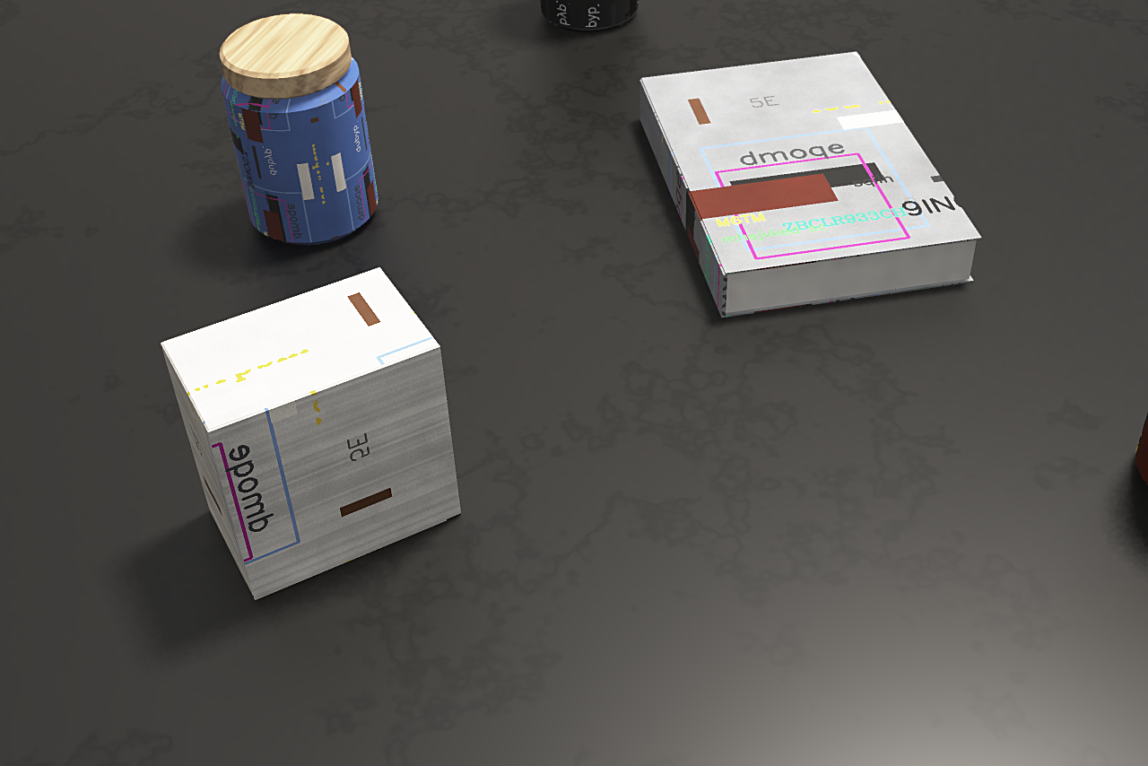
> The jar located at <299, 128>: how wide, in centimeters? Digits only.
7.0
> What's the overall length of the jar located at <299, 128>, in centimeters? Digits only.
12.1
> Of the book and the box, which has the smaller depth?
box
